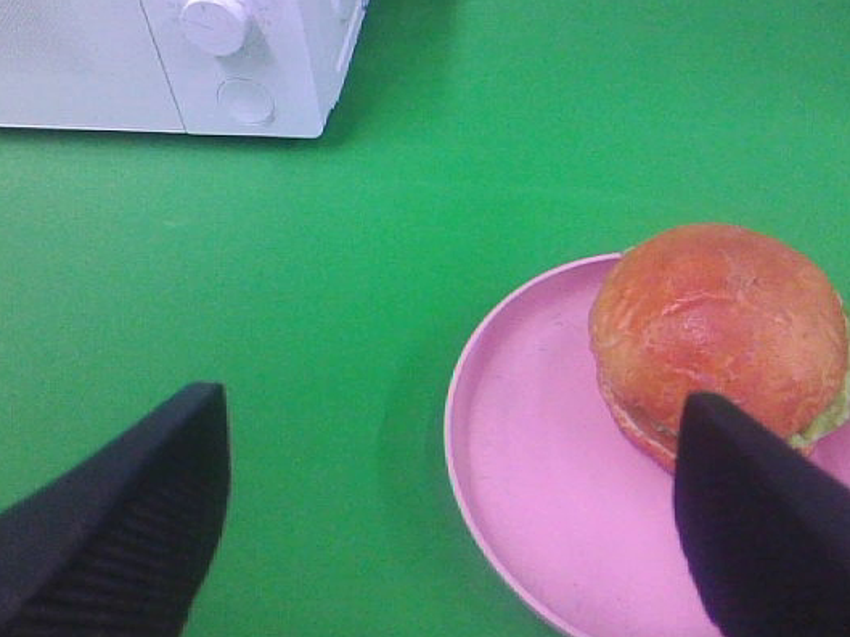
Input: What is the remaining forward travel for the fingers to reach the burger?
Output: 18.6 centimeters
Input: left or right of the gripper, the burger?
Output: Right
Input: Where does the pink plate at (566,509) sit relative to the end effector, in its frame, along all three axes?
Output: Right: 5.3 centimeters, down: 17.2 centimeters and forward: 19.1 centimeters
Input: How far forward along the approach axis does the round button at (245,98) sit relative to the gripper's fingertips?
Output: 41.1 centimeters
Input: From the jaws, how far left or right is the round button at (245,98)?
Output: Left: 12.7 centimeters
